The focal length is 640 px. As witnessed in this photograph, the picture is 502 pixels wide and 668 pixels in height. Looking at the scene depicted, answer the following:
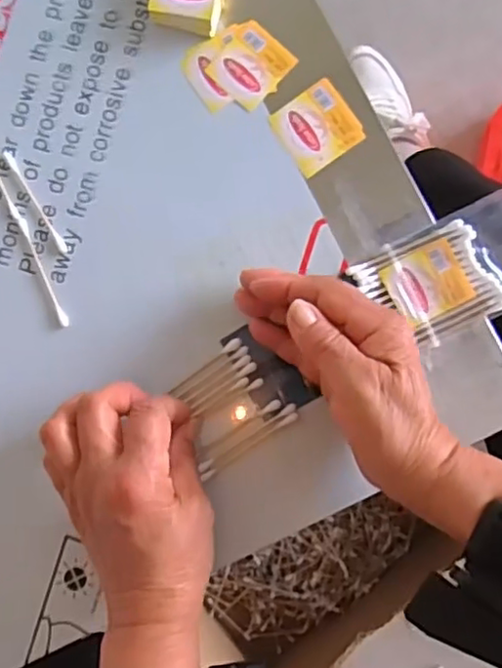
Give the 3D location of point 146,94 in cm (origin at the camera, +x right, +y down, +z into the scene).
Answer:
(-6.5, -15.0, 40.1)

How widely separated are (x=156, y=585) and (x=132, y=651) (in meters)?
0.034

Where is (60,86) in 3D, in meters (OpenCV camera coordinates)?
(-0.120, -0.156, 0.405)

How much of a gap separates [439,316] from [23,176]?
270 mm

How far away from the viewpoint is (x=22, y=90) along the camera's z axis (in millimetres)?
406

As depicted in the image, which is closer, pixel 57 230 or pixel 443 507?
pixel 443 507

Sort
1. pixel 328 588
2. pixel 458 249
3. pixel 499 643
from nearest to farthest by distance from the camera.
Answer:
pixel 499 643 < pixel 458 249 < pixel 328 588

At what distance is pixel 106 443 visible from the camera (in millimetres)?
336

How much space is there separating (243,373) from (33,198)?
0.171m

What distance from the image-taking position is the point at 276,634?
794mm

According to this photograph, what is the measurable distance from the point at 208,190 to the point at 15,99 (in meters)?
0.135

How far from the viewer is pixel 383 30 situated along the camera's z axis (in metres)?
0.844

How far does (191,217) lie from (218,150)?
4.5cm

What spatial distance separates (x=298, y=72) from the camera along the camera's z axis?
395 millimetres

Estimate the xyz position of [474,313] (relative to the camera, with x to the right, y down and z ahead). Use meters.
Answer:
(0.131, -0.012, 0.379)

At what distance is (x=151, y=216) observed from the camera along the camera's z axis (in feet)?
1.327

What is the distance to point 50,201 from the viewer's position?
0.402 meters

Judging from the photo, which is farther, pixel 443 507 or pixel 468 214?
pixel 468 214

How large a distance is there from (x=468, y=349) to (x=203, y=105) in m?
0.219

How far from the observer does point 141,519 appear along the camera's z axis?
1.038ft

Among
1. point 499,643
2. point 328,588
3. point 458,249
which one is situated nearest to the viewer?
point 499,643

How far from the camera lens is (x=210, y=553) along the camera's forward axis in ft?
1.124
